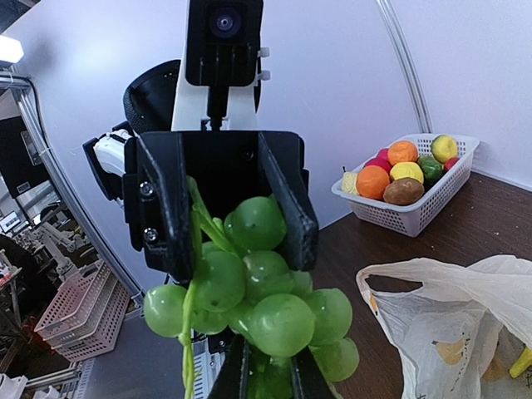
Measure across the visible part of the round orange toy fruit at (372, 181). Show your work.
Physical size ≈ 6.9 cm
Endpoints: (368, 197), (377, 166)
Size in the image = √((377 − 368)² + (197 − 166)²) = 32 px
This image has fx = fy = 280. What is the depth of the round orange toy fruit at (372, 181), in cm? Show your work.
Distance from the camera = focal length × physical size ÷ size in the image = 280 × 6.9 ÷ 32 = 60.4 cm
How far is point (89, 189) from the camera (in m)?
0.625
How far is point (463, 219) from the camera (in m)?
0.510
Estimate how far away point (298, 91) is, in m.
0.681
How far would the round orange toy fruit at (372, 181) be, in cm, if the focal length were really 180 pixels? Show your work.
Distance from the camera = focal length × physical size ÷ size in the image = 180 × 6.9 ÷ 32 = 38.8 cm
